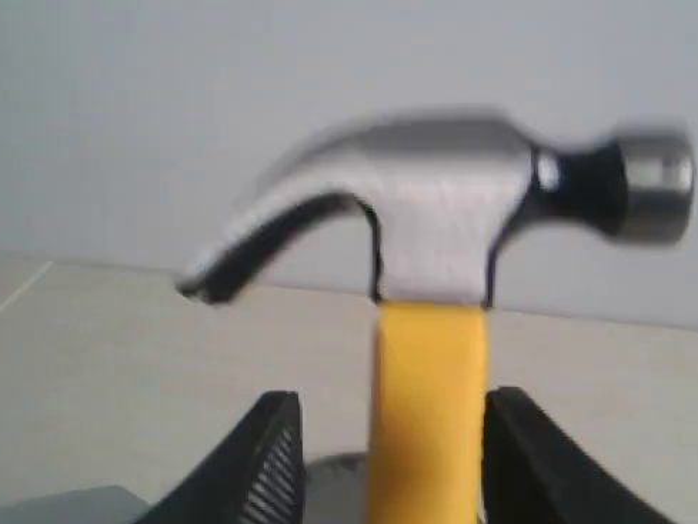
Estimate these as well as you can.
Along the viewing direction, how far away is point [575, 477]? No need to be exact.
9 centimeters.
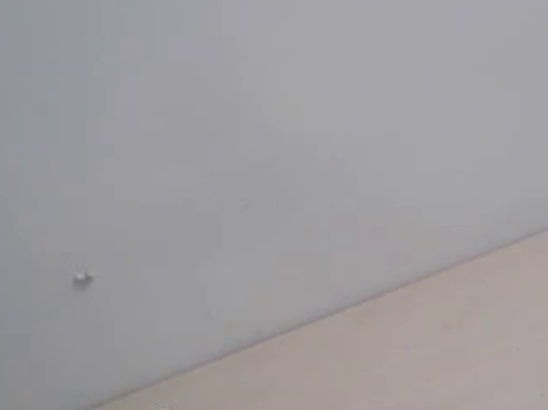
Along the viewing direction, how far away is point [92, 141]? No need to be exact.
72 centimeters.
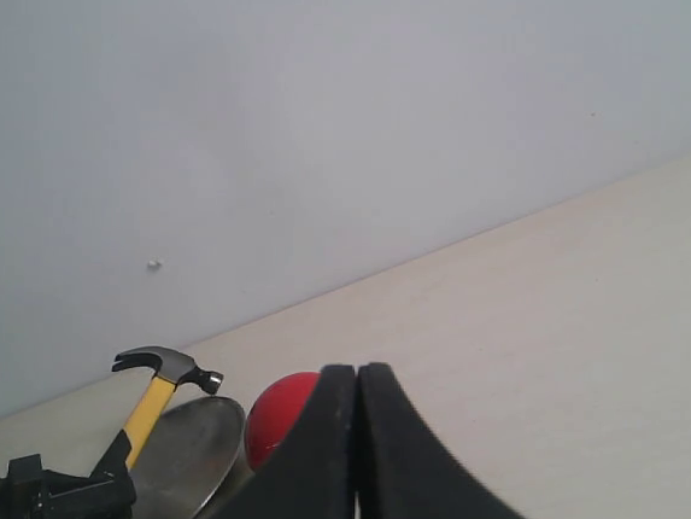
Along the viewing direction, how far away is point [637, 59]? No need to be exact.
57 centimeters.
